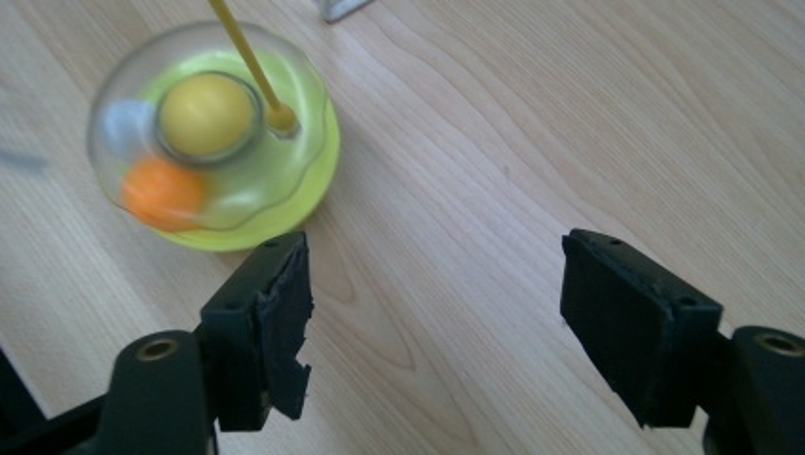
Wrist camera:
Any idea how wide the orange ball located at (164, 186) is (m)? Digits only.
0.028

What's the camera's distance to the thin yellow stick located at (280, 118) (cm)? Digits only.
15.1

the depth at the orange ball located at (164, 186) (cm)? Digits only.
14.3

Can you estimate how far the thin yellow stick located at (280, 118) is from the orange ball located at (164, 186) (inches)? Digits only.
1.8

